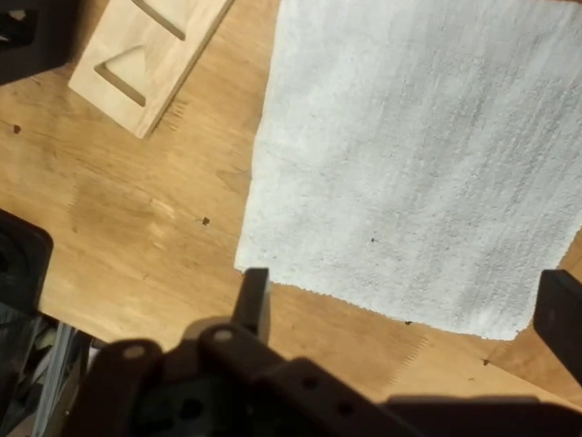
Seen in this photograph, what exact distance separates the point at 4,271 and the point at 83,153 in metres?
0.125

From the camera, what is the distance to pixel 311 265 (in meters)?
0.345

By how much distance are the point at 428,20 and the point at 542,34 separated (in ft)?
0.186

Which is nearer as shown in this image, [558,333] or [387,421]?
[387,421]

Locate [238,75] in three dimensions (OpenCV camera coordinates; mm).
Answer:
(-31, -85, 299)

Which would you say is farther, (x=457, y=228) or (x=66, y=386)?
(x=66, y=386)

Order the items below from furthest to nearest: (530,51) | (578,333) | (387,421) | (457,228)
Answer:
(457,228) → (530,51) → (578,333) → (387,421)

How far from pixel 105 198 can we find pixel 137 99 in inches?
3.32

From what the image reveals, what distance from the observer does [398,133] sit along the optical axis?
0.293 meters

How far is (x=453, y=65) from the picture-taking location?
0.264 m

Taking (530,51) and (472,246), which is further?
(472,246)

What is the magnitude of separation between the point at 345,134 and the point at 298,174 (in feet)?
0.133

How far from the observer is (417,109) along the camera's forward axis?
282 millimetres

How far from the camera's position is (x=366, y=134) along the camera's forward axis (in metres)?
0.298

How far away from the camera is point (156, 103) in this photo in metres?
0.303

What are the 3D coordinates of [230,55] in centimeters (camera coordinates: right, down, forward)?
(-3.6, -9.6, 29.4)

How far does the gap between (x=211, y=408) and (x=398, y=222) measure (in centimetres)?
22.6

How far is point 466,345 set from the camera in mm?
356

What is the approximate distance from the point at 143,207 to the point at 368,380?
0.702 feet

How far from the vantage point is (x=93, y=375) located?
0.101 m

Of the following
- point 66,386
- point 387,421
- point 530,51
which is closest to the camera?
point 387,421

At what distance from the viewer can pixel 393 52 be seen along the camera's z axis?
26.9 cm

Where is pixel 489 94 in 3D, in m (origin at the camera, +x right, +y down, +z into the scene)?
(0.108, -0.068, 0.267)
